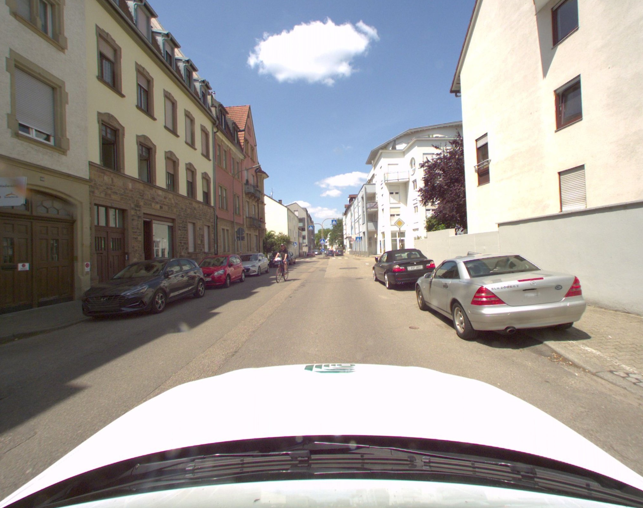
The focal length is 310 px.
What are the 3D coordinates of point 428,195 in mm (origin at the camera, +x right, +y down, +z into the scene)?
(6783, -3618, 19416)

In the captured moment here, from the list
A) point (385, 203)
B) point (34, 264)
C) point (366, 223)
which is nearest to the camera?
point (34, 264)

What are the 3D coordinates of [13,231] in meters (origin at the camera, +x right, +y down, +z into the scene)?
(-8.61, -0.62, 8.83)

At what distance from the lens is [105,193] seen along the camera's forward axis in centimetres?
1210

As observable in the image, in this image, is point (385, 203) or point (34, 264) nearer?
point (34, 264)

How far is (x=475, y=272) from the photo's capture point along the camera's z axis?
495cm

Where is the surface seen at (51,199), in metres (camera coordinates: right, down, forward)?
(-8.62, -1.72, 10.04)

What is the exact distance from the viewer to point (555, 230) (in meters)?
7.18

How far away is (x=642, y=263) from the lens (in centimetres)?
521

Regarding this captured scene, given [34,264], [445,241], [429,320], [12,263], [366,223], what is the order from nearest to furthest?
[429,320]
[12,263]
[34,264]
[445,241]
[366,223]

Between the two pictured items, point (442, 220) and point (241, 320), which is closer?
point (241, 320)

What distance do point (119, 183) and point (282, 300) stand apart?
9067mm

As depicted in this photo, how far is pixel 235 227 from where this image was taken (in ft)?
88.8

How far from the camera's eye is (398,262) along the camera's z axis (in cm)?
1065

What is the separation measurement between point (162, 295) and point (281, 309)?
3.47 metres

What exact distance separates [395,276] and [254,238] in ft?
84.7

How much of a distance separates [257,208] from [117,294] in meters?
29.4

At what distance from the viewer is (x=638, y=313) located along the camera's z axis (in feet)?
17.6

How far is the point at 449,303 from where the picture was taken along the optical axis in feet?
17.6

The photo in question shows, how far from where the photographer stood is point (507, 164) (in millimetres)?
12443

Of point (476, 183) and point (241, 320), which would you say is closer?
point (241, 320)

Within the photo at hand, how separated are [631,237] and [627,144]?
4.30 metres

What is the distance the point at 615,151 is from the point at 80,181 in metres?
16.4
